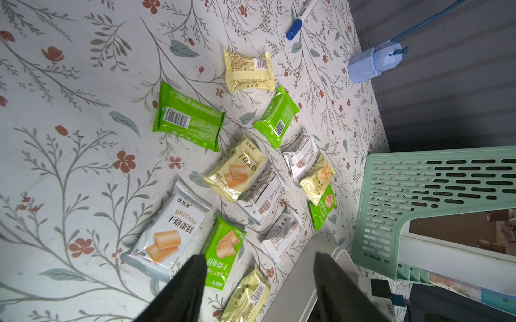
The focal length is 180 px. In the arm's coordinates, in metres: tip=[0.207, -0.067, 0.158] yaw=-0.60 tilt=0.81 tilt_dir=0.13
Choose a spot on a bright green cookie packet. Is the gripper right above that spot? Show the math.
Bright green cookie packet: pixel (223, 245)
Going straight down, the gripper lands at: (183, 213)
Offset right in the picture ≈ 0.047 m
Offset up in the picture ≈ -0.044 m
Picture right, in the arm's axes = (cos(yaw), sin(yaw)) = (cos(-0.60), sin(-0.60)) = (0.825, -0.565)
Picture up, in the arm's axes = (-sin(yaw), cos(yaw)) = (0.565, 0.825)
Move = offset right × picture right + offset up × picture up = 0.047 × (0.825, -0.565) + (-0.044) × (0.565, 0.825) = (0.014, -0.063) m
New position = tip + move = (0.207, -0.067) + (0.014, -0.063) = (0.221, -0.130) m
Length of the move = √(0.014² + (-0.063)²) = 0.065 m
Lined up (within 0.02 m)? 0.065 ≥ 0.02, so no
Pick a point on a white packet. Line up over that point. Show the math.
White packet: pixel (164, 240)
Going straight down, the gripper lands at: (183, 213)
Offset right in the picture ≈ -0.018 m
Offset up in the picture ≈ -0.025 m
Picture right, in the arm's axes = (cos(yaw), sin(yaw)) = (cos(-0.60), sin(-0.60)) = (0.825, -0.565)
Picture up, in the arm's axes = (-sin(yaw), cos(yaw)) = (0.565, 0.825)
Move = offset right × picture right + offset up × picture up = -0.018 × (0.825, -0.565) + (-0.025) × (0.565, 0.825) = (-0.029, -0.010) m
New position = tip + move = (0.207, -0.067) + (-0.029, -0.010) = (0.178, -0.077) m
Length of the move = √((-0.029)² + (-0.010)²) = 0.031 m
Lined up already (within 0.02 m)? 0.031 ≥ 0.02, so no
